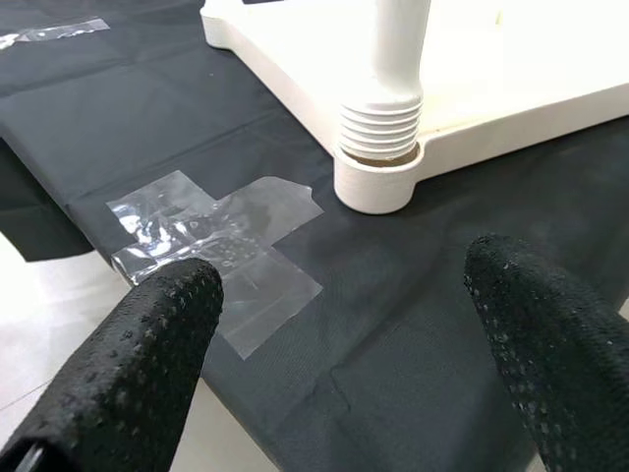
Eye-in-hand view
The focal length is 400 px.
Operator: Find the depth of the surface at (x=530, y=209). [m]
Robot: 0.242
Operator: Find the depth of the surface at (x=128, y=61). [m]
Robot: 0.400
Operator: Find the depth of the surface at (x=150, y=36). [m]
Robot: 0.447
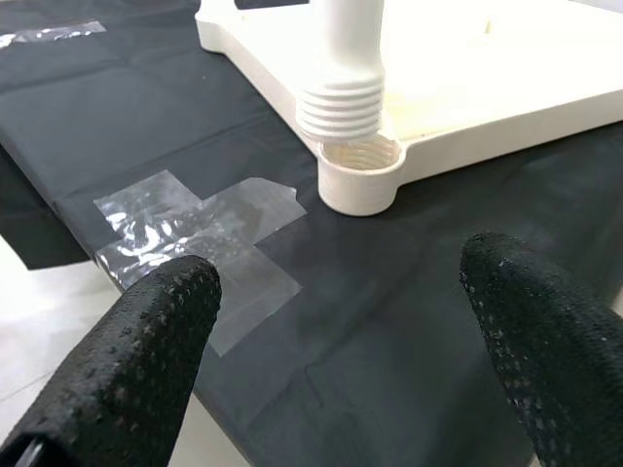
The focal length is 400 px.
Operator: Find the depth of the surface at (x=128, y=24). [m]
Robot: 0.484
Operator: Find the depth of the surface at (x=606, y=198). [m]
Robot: 0.263
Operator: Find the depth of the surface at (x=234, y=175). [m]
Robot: 0.267
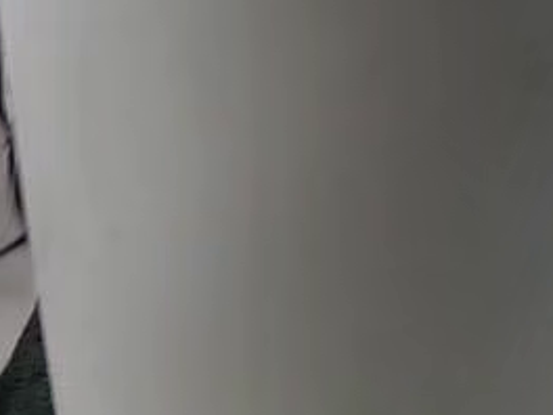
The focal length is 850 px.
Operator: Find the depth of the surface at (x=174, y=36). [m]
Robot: 0.044
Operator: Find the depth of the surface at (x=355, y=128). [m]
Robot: 0.043
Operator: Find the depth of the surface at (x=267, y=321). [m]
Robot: 0.048
